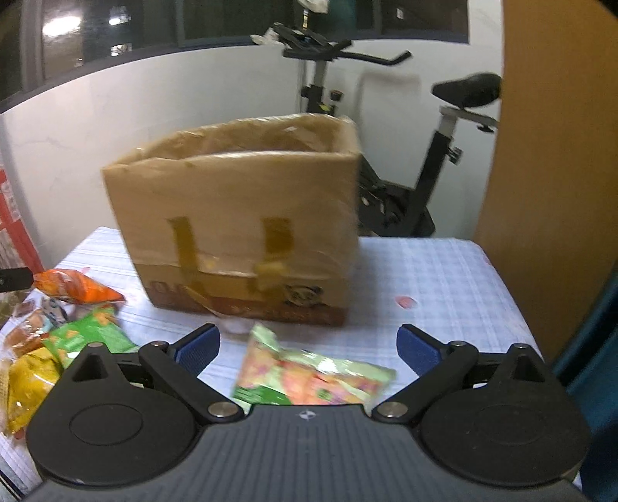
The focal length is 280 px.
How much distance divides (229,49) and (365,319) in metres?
1.401

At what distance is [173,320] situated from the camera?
1.235 ft

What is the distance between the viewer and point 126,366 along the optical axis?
0.246ft

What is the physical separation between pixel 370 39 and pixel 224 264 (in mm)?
1491

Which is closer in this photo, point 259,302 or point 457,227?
point 259,302

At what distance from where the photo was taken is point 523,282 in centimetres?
47.7

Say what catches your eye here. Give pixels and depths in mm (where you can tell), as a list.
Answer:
- orange bag (75, 290): 334 mm
- exercise bike (428, 172): 934 mm
- wooden panel (552, 155)
- open cardboard box (247, 228): 303 mm
- green bag (91, 336)
- yellow bag (26, 386)

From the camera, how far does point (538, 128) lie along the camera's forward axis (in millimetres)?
351

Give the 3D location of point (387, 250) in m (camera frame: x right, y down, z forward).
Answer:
(0.143, -0.009, 0.503)

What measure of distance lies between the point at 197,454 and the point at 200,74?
4.758 feet

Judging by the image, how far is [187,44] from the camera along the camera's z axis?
3.611 ft

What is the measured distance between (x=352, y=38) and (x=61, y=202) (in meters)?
1.692

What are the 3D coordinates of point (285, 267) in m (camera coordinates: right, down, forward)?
(-0.024, 0.013, 0.325)

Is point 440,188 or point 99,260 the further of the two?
point 440,188

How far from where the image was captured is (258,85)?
1324 millimetres

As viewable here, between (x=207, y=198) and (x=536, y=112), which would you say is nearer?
(x=207, y=198)

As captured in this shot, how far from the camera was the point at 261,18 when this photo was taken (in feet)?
4.185

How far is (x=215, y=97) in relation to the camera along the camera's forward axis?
1.204m
